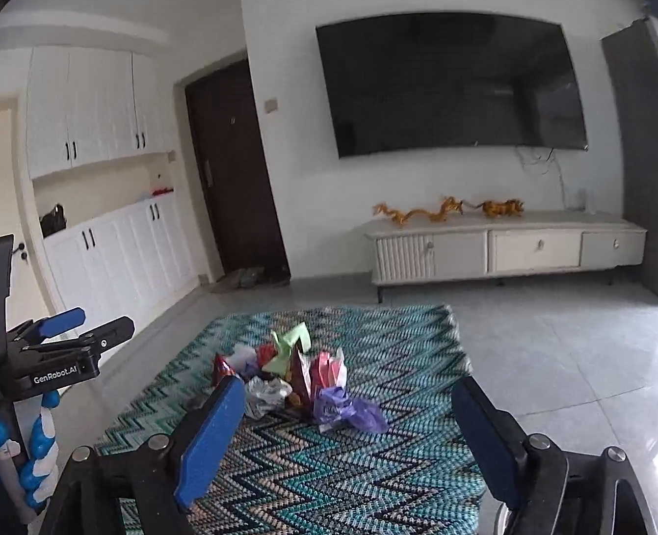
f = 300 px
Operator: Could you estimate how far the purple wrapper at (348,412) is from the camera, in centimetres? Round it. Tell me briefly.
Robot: The purple wrapper at (348,412) is at a depth of 33cm.
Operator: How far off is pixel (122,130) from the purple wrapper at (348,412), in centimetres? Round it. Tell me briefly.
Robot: A straight line from the purple wrapper at (348,412) to pixel (122,130) would be 258cm long.
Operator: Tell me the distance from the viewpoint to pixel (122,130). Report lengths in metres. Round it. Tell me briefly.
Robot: Measured from the camera, pixel (122,130) is 1.81m away.
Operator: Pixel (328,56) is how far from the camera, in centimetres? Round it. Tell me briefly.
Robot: From the viewpoint of this photo, pixel (328,56) is 144cm away.
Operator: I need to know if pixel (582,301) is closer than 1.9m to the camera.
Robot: yes
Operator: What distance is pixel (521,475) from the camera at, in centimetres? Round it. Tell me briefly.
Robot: Pixel (521,475) has a depth from the camera of 5cm.
